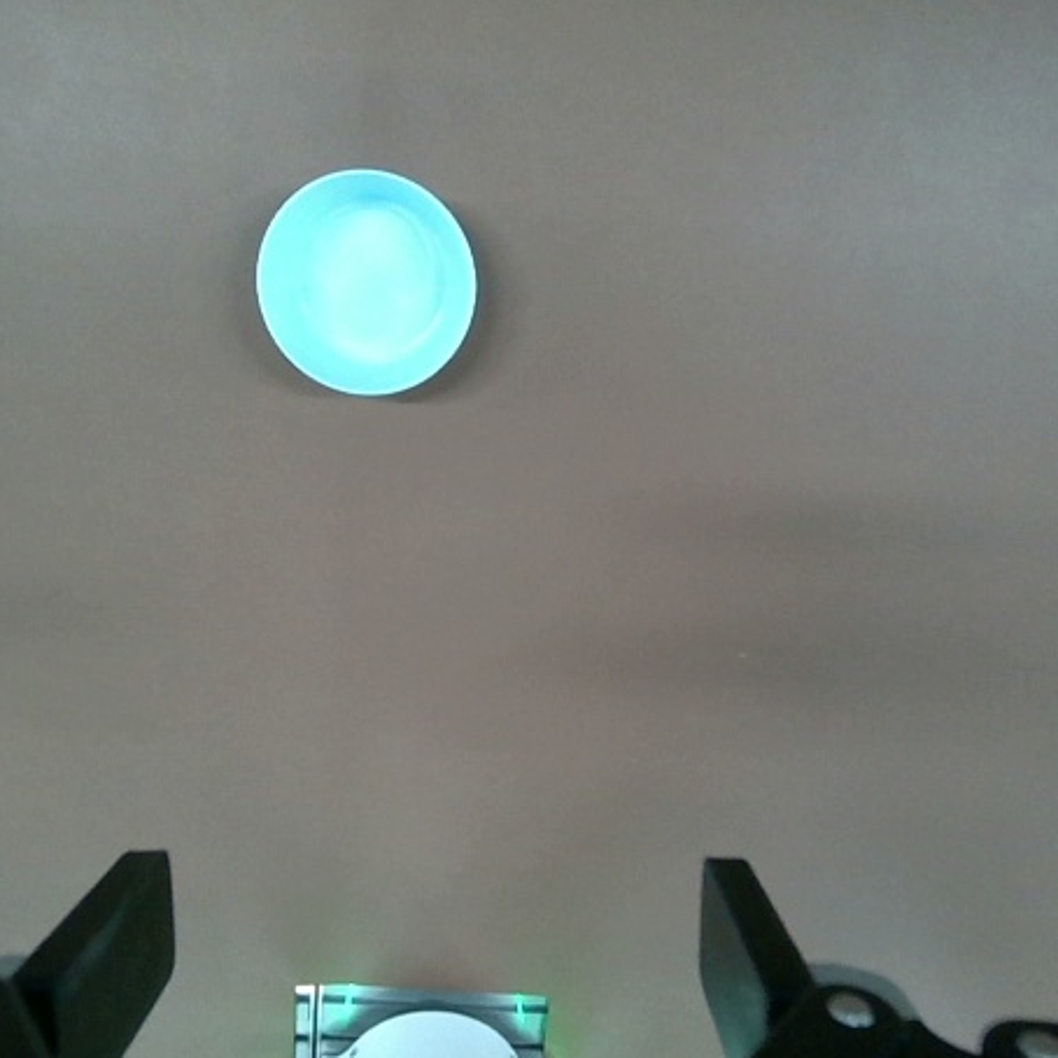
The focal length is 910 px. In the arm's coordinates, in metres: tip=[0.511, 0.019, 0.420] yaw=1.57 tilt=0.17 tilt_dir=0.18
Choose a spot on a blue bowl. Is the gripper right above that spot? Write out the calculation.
Blue bowl: pixel (367, 278)
Where the gripper would land: (459, 459)
Offset right in the image ≈ -0.052 m
Offset up in the image ≈ 0.109 m
Image right, in the arm's axes = (cos(yaw), sin(yaw)) = (cos(1.57), sin(1.57)) = (0.001, 1.000)
Image up, in the arm's axes = (-sin(yaw), cos(yaw)) = (-1.000, 0.001)
Move = offset right · image right + offset up · image up = -0.052 · (0.001, 1.000) + 0.109 · (-1.000, 0.001) = (-0.109, -0.052) m
Goal = tip + move = (0.511, 0.019) + (-0.109, -0.052) = (0.402, -0.033) m
Distance to move = √((-0.109)² + (-0.052)²) = 0.121 m
Lined up (within 0.02 m)? 0.121 ≥ 0.02, so no
